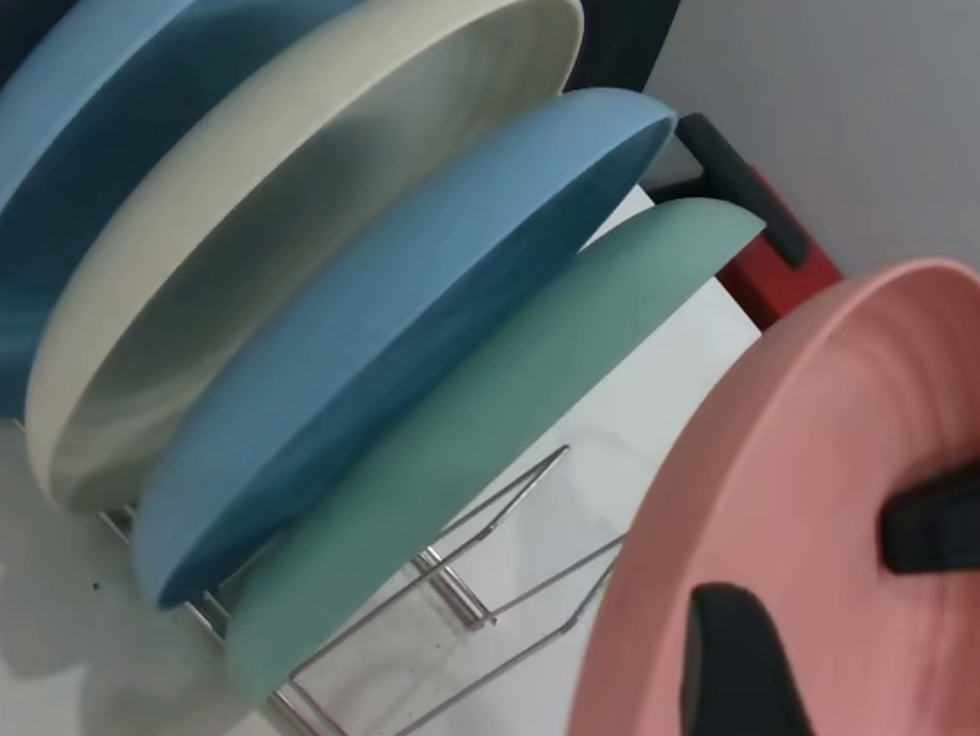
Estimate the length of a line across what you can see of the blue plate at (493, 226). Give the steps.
Actual size ≈ 17.6 cm
Edges: (136, 557), (630, 94)
Apparent size = sqrt((630 - 136)^2 + (557 - 94)^2) = 677 px
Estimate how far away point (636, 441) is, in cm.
58.7
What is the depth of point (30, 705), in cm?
31.4
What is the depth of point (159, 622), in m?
0.351
